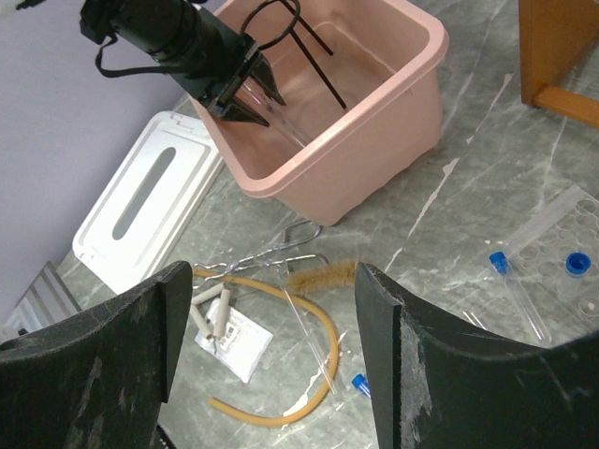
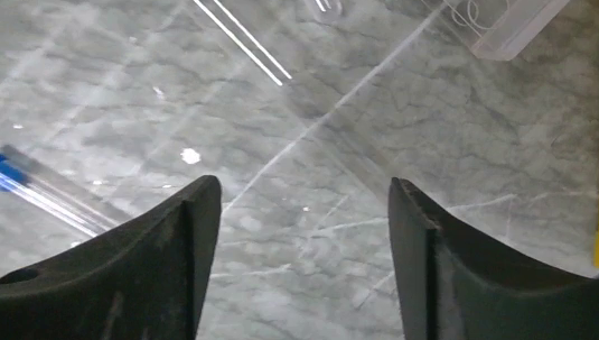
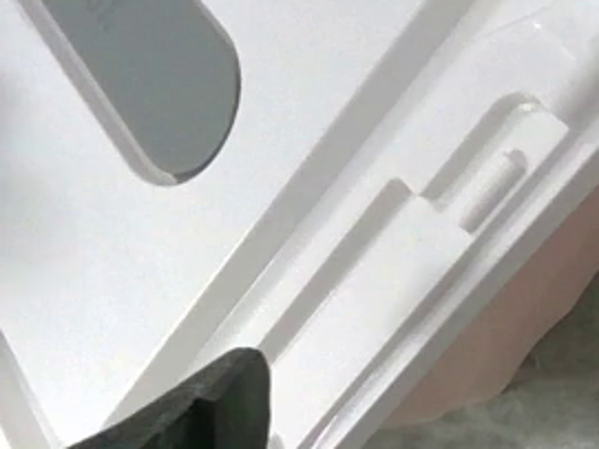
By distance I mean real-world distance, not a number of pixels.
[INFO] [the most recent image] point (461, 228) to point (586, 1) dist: 46 mm
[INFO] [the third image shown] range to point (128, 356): 217 mm
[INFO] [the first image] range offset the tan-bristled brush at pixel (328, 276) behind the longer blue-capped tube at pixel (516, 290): 63 mm
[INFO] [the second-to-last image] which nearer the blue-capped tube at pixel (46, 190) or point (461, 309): point (461, 309)
